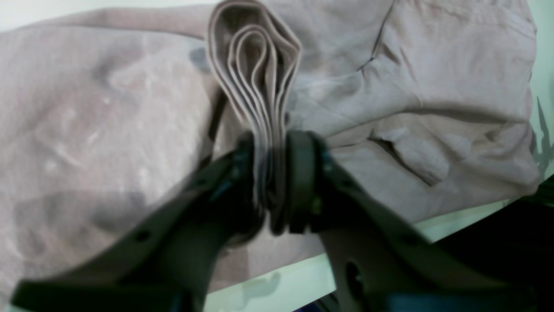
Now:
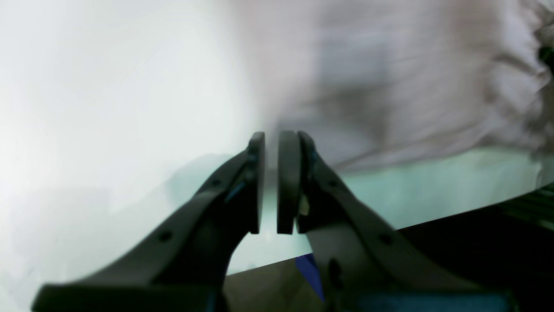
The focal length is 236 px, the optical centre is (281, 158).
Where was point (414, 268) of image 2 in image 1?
on the gripper
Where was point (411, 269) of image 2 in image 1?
on the gripper
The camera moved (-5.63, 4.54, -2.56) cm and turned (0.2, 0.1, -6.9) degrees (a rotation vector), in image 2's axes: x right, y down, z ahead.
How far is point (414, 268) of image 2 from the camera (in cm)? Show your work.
In image 1: it moves with the camera, so can't triangulate
Estimated depth ~ 5.4 cm
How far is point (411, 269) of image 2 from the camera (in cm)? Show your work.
In image 1: it moves with the camera, so can't triangulate
Estimated depth ~ 5.3 cm
